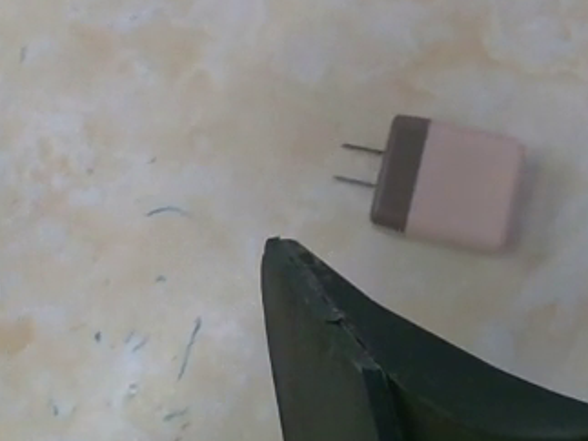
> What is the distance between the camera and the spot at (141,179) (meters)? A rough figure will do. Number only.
0.33
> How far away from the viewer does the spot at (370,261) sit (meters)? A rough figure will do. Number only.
0.31
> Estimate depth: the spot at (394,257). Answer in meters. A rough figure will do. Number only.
0.31
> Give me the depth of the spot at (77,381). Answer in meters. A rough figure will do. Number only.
0.32
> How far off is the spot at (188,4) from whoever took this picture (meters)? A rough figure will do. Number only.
0.33
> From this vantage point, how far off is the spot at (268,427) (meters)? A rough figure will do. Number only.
0.30
